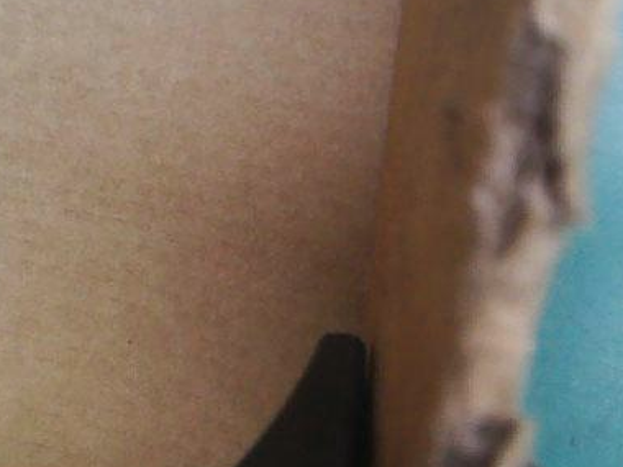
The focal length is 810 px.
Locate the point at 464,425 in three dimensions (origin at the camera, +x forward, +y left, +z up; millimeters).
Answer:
(93, -17, -22)

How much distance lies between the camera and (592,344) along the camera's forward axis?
182 mm

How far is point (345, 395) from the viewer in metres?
0.099

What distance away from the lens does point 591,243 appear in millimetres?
177

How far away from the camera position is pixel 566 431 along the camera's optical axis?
18.8cm

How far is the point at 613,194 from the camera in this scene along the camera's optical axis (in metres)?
0.173

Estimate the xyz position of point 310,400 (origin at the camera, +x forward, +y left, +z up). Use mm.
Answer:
(99, 0, -20)

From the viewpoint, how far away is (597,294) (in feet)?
0.586

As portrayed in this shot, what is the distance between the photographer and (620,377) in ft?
0.598

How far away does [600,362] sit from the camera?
182 millimetres

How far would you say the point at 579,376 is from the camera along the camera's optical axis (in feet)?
0.604
